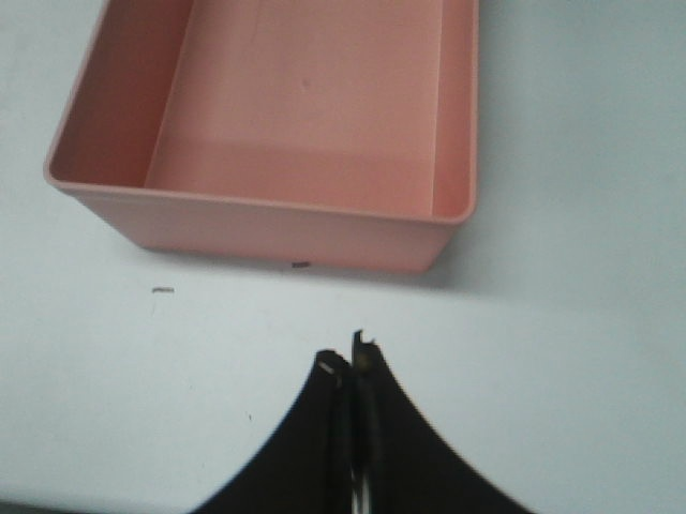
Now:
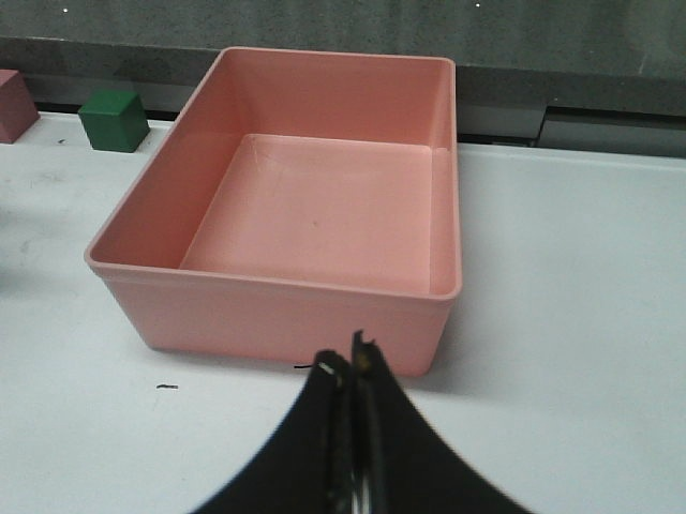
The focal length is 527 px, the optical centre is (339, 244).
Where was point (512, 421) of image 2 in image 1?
[513, 316]
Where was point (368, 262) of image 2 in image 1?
[367, 138]
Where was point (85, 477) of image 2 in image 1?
[94, 384]
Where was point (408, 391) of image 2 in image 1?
[410, 288]
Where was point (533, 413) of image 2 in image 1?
[534, 308]
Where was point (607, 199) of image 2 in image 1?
[641, 47]
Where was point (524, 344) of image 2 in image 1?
[532, 232]
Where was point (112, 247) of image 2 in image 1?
[73, 158]
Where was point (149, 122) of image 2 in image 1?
out of view
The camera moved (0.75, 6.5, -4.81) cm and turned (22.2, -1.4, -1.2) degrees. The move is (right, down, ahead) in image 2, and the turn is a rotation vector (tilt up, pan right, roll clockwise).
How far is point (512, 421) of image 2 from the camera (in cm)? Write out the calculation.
Match in image 1: (513, 316)
Lens distortion: small
Without the rotation = (513, 316) rotated by (-22.2, 1.4, 1.2) degrees = (550, 555)
Parallax in y = 555 - 421 = 134 px
Pixels from centre = 555 - 244 = 311 px
Depth = (focal length * move down - pixels from centre * move ahead) / parallax = (527 * 6.5 - 311 * (-4.81)) / 134 = (3425.5 - (-1495.91)) / 134 = 4921.41 / 134 = 36.7 cm
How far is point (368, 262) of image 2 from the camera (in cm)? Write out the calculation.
Match in image 1: (367, 138)
Lens distortion: small
Without the rotation = (367, 138) rotated by (-22.2, 1.4, 1.2) degrees = (380, 346)
Parallax in y = 346 - 262 = 84 px
Pixels from centre = 346 - 244 = 102 px
Depth = (focal length * move down - pixels from centre * move ahead) / parallax = (527 * 6.5 - 102 * (-4.81)) / 84 = (3425.5 - (-490.62)) / 84 = 3916.12 / 84 = 46.6 cm
